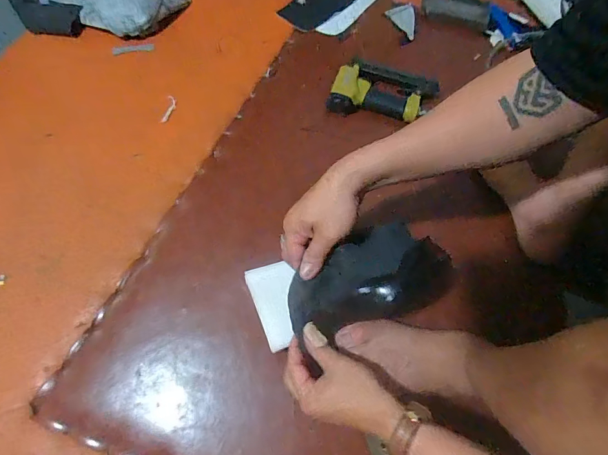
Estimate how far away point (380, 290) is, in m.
0.383
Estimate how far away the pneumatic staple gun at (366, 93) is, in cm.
71.1
